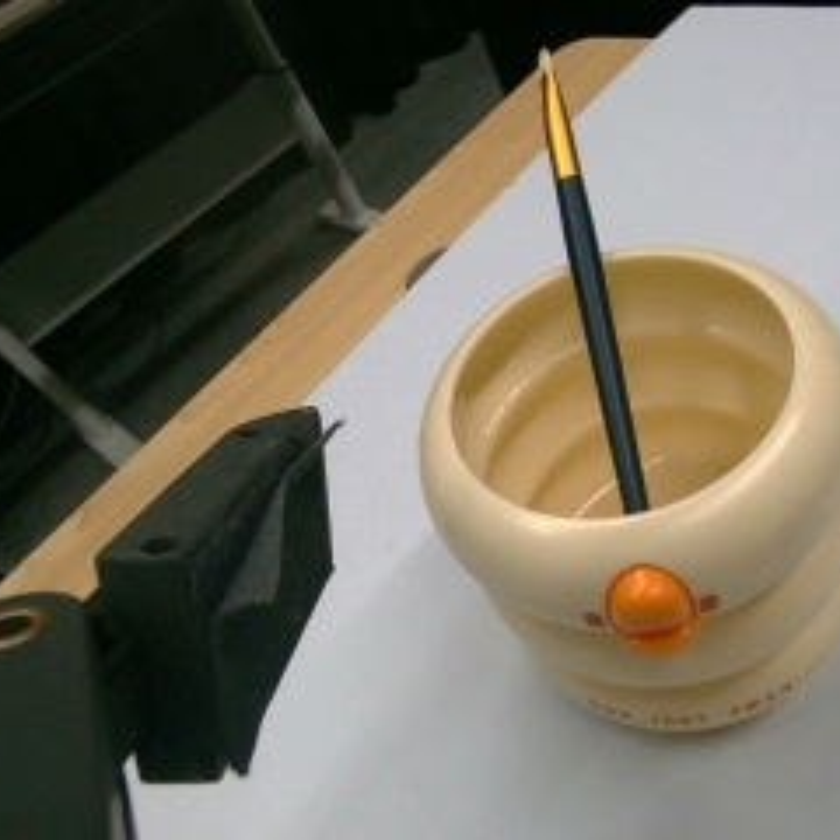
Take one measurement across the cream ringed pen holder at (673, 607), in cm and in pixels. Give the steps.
Physical span ~ 12.3 cm
Edges: (642, 250), (642, 726)
Apparent span = 726 - 250 = 476 px
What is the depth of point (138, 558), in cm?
6.5
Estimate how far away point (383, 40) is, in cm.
217.4
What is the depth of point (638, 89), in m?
0.438
